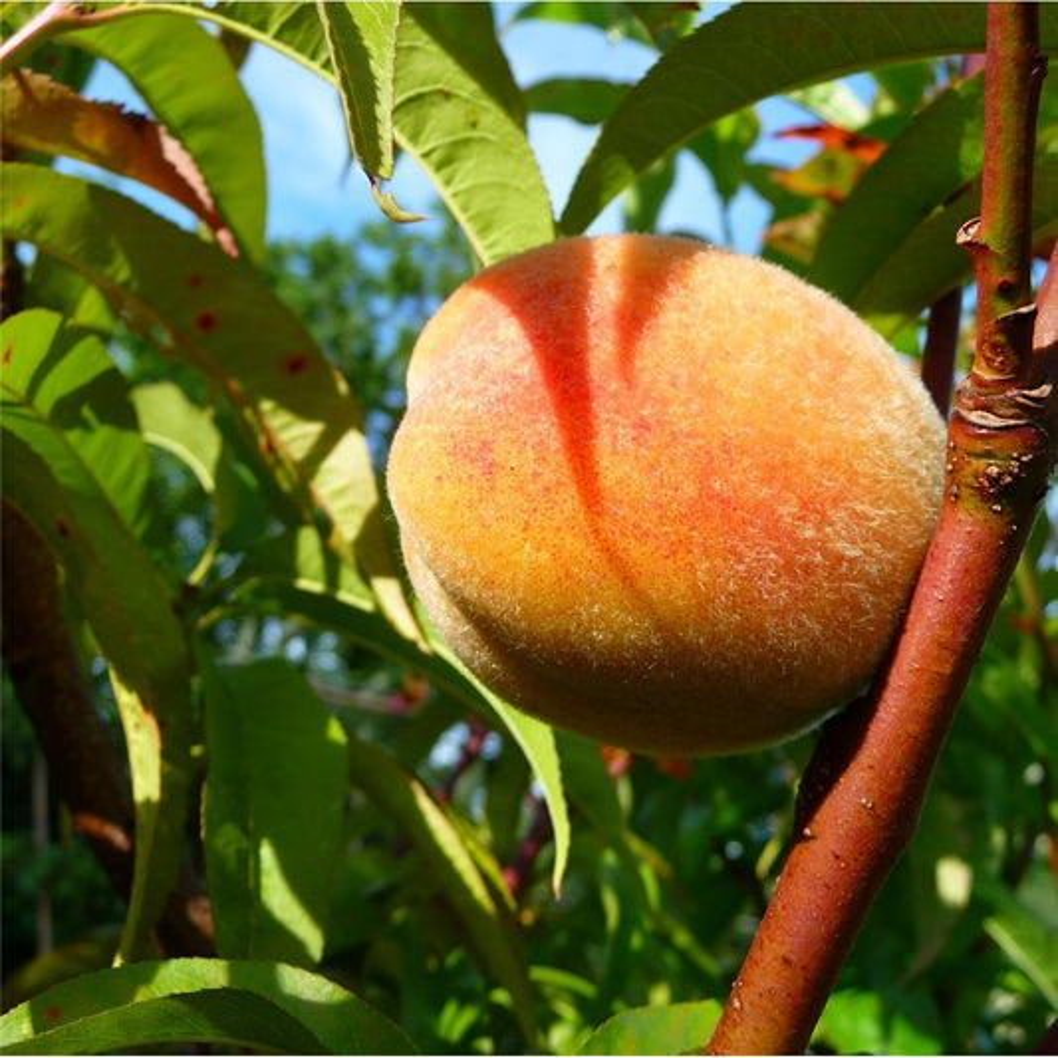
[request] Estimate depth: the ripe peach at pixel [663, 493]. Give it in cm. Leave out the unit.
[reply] 22.6
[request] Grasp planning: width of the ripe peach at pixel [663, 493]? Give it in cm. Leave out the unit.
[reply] 6.6
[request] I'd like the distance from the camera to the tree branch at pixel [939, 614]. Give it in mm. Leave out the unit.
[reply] 217
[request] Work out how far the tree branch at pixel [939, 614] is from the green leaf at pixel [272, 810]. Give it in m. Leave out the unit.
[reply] 0.134
